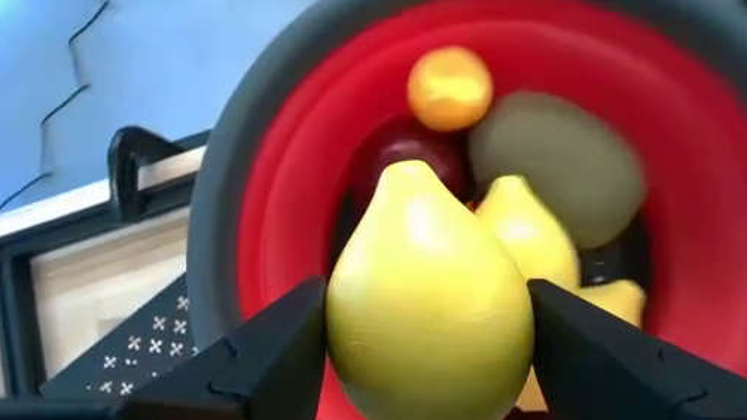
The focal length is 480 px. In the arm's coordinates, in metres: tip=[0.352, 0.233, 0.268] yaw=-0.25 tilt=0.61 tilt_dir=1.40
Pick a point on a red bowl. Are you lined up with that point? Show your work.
Red bowl: at (735, 176)
Spot straight below the gripper: (425, 308)
Offset right in the image ≈ 0.106 m
Offset up in the image ≈ 0.048 m
Image right, in the arm's axes = (cos(yaw), sin(yaw)) = (cos(-0.25), sin(-0.25)) = (0.969, -0.247)
Image up, in the arm's axes = (-sin(yaw), cos(yaw)) = (0.247, 0.969)
Move = offset right × image right + offset up × image up = 0.106 × (0.969, -0.247) + 0.048 × (0.247, 0.969) = (0.115, 0.020) m
Goal = tip + move = (0.352, 0.233) + (0.115, 0.020) = (0.467, 0.253) m
Length of the move = √(0.115² + 0.020²) = 0.117 m
Lined up (within 0.02 m)? 0.117 ≥ 0.02, so no
